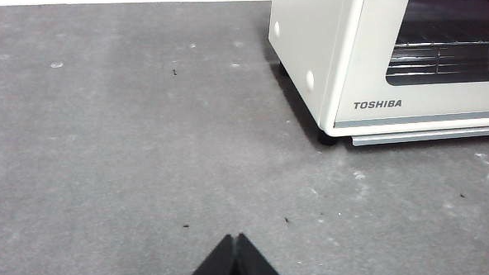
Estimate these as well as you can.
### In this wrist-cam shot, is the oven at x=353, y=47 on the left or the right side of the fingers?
right

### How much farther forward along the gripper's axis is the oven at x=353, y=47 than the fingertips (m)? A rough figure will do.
0.17

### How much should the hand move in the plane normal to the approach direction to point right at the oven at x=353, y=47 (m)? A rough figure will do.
0.08 to the right / 0.05 up

